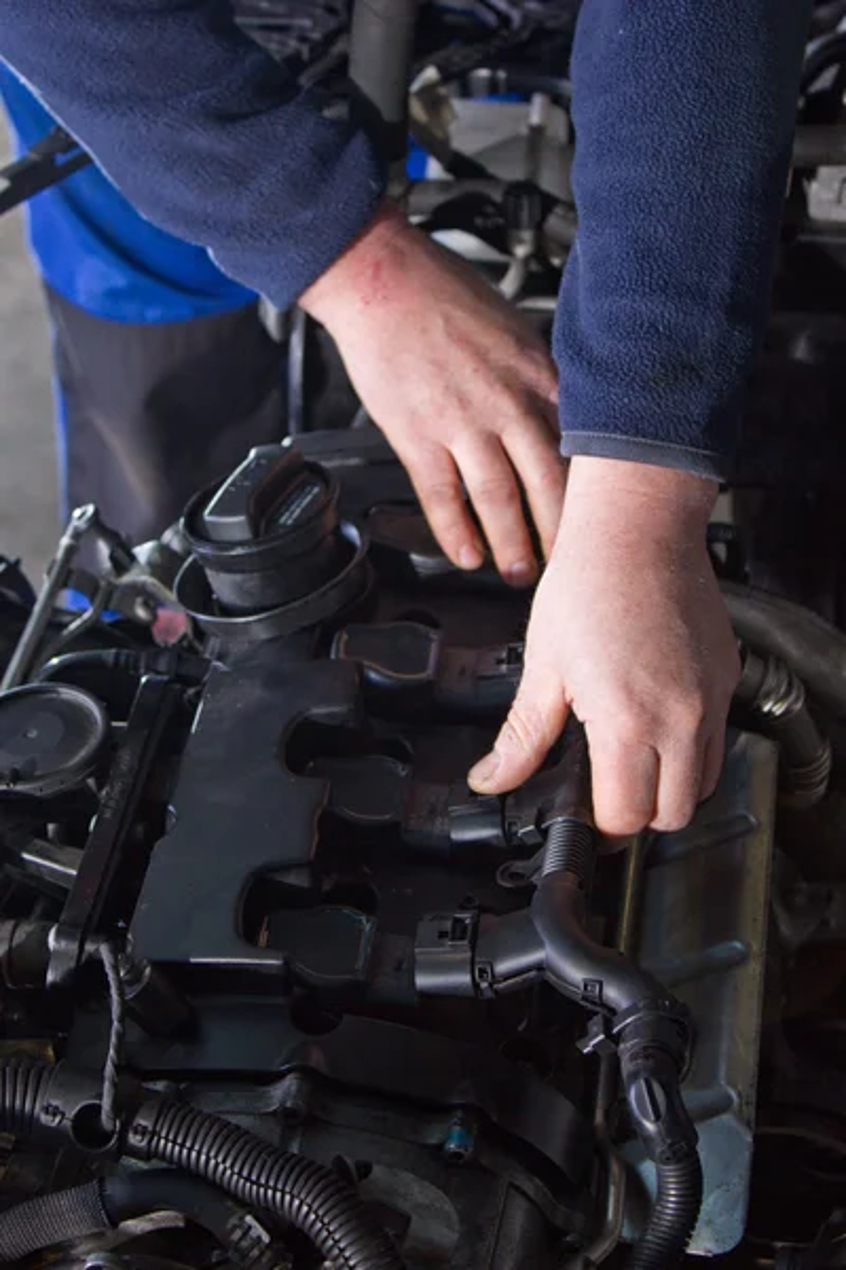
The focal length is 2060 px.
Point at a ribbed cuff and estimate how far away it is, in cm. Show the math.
Location: (646, 454)
Endpoints: (561, 439), (730, 466)
Size in pixels = sqrt((730 - 561)^2 + (466 - 439)^2) = 171 px
True size ≈ 8.8 cm
Distance = focal length * true size / size in pixels = 2060 * 8.8 / 171 = 106.0 cm
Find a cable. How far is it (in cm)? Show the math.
Location: (113, 1038)
Endpoints: (111, 1135), (113, 945)
Size in pixels = sqrt((113 - 111)^2 + (1135 - 945)^2) = 190 px
True size ≈ 9.0 cm
Distance = focal length * true size / size in pixels = 2060 * 9.0 / 190 = 97.6 cm
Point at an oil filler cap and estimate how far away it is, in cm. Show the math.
Location: (267, 532)
Endpoints: (223, 608), (303, 458)
Size in pixels = sqrt((303 - 223)^2 + (608 - 458)^2) = 170 px
True size ≈ 9.7 cm
Distance = focal length * true size / size in pixels = 2060 * 9.7 / 170 = 117.5 cm
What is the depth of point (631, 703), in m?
1.01
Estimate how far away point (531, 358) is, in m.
1.24
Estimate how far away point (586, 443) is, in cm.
107.1
